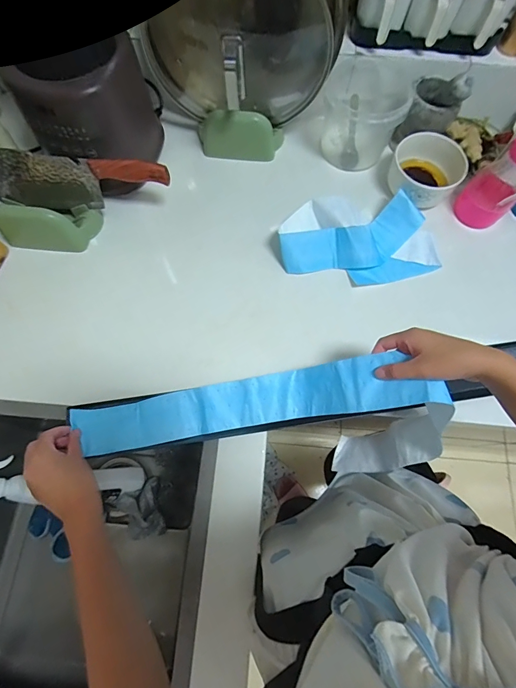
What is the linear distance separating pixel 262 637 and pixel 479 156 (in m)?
0.836

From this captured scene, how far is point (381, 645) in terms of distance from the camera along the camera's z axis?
0.191m

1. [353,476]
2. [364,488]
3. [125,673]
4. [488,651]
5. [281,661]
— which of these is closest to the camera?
[488,651]

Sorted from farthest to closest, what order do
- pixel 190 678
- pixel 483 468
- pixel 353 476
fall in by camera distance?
pixel 483 468, pixel 353 476, pixel 190 678

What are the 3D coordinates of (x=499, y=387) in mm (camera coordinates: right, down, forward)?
(245, 44, 363)

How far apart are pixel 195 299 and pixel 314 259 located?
0.216 metres

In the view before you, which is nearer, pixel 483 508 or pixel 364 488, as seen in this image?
pixel 364 488

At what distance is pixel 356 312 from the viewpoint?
61.1 cm

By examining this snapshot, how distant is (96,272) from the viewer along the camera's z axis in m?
0.624

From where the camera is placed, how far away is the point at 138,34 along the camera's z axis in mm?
556

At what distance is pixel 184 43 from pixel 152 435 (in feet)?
2.044

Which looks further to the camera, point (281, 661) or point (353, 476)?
point (353, 476)

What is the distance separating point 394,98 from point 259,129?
0.849ft

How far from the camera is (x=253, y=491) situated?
517mm

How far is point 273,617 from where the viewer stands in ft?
1.239

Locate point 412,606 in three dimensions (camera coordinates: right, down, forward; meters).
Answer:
(0.091, 0.156, 0.213)

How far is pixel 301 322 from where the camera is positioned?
0.611 meters

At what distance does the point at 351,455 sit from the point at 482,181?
1.704ft

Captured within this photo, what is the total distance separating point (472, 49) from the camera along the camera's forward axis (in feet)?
1.939

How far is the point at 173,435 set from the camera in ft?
1.704

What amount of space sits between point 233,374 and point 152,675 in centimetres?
36.8

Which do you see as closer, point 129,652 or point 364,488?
point 129,652

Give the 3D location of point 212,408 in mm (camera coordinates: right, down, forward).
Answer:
(-67, 94, 525)
